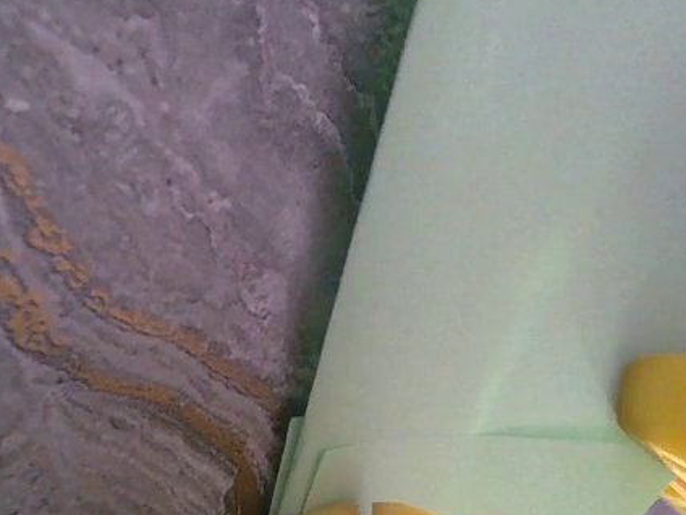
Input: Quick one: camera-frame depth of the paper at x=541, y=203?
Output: 4.5 in.
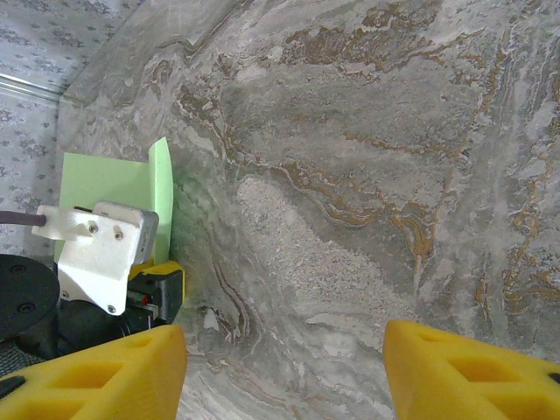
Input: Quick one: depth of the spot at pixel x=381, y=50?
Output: 8.4 in.
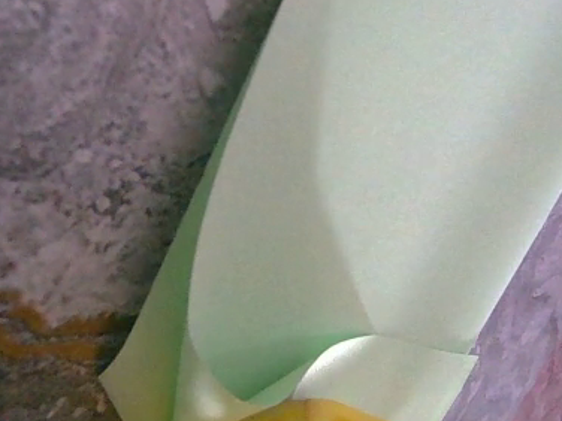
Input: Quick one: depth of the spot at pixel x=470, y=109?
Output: 3.5 in.
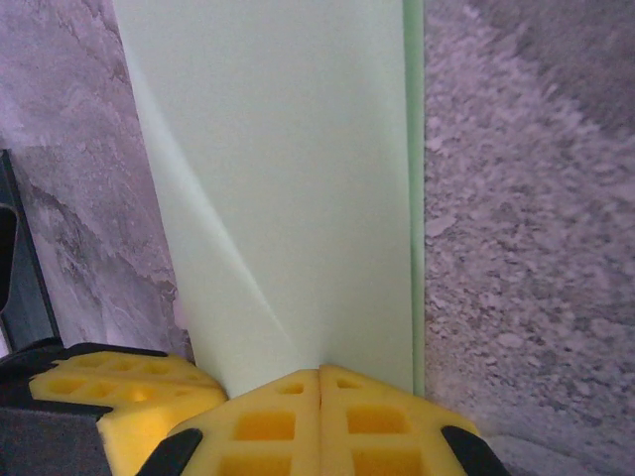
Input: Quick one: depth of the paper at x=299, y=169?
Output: 3.2 in.
